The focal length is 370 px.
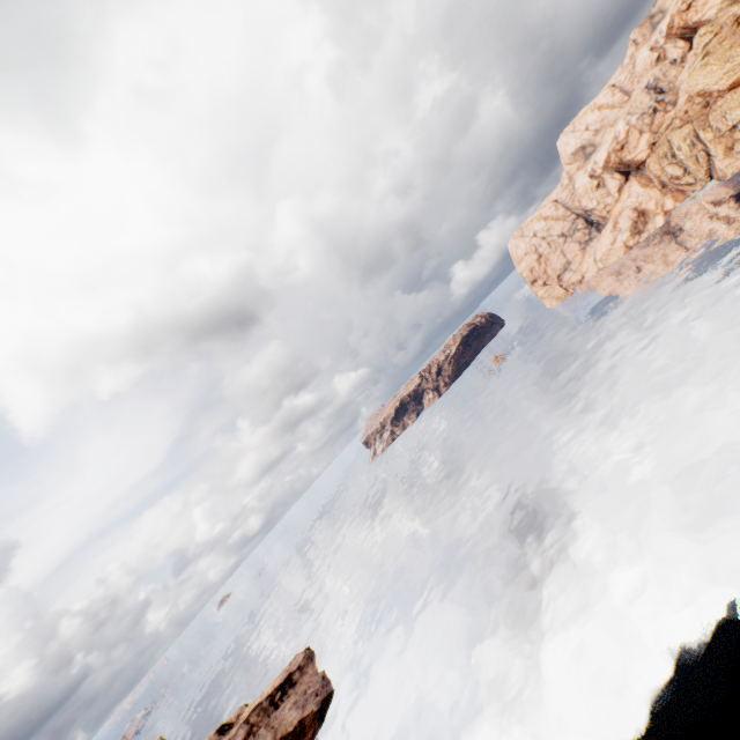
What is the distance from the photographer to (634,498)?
3806 centimetres

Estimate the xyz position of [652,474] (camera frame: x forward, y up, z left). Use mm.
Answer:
(38469, -10879, -29393)

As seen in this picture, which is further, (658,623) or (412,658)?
(412,658)

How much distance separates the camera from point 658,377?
50.2 metres

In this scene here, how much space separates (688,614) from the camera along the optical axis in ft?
86.7

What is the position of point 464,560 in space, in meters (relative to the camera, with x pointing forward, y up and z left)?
(54.91, -28.23, -13.98)

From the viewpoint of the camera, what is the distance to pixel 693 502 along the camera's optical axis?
3256cm

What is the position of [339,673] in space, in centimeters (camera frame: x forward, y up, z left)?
(5944, -4876, 492)

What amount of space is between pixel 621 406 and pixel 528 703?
38.2 m

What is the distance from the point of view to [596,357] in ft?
232

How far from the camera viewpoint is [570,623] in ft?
109

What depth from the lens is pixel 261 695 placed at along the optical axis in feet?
240

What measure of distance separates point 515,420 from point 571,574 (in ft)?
148

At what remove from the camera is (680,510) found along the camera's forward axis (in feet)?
108

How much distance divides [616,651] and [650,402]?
30.9 m

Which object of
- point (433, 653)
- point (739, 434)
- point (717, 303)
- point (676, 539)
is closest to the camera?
point (676, 539)

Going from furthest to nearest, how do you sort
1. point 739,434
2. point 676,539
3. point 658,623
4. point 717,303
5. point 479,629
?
point 717,303
point 479,629
point 739,434
point 676,539
point 658,623

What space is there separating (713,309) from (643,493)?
32.4 meters

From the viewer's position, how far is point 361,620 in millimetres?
67375

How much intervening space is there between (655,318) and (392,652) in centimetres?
6769

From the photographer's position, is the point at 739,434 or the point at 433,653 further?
the point at 433,653

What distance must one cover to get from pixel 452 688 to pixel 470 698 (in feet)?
10.3
